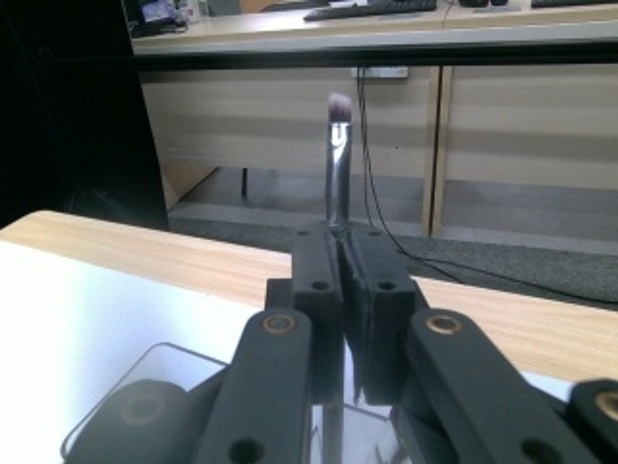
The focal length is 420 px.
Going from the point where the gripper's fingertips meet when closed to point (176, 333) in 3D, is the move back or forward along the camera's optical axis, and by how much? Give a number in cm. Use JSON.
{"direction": "forward", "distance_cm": 23.3}

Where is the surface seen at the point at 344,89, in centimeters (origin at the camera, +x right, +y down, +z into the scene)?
(11.3, -45.1, 133.2)

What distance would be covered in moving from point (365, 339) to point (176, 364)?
0.276 meters

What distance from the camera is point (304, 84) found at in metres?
1.361

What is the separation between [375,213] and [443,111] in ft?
1.717

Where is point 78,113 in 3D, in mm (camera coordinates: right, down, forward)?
(-732, -377, 1301)

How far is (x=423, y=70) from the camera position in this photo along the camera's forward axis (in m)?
1.238

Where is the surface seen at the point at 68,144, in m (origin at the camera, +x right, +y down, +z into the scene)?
(-0.819, -0.299, 1.398)

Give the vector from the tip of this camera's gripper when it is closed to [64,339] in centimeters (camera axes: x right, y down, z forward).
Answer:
(-21.4, 8.3, 23.6)

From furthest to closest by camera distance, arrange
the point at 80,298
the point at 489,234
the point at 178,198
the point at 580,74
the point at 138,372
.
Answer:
1. the point at 178,198
2. the point at 489,234
3. the point at 580,74
4. the point at 80,298
5. the point at 138,372

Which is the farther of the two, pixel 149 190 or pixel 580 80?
pixel 149 190

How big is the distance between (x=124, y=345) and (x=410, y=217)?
4.719 feet

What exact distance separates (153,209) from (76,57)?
0.514 metres

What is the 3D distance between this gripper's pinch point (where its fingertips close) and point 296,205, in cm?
173.7

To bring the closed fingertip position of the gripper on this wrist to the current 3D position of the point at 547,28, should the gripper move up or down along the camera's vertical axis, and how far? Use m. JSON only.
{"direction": "up", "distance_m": 0.429}

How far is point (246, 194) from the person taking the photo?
1978 mm

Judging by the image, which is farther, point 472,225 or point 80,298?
point 472,225

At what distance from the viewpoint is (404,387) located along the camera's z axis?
8.1 cm

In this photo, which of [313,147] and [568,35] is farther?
[313,147]

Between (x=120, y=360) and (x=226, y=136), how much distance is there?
4.386 feet

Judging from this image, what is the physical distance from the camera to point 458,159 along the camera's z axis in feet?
4.486

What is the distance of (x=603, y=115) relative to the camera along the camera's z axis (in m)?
1.167

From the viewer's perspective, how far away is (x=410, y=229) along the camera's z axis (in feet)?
5.421

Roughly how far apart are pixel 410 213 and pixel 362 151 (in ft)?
1.215

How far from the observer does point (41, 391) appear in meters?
0.307

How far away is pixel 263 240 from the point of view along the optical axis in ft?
5.440

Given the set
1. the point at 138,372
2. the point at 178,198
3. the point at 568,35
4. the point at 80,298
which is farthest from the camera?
the point at 178,198
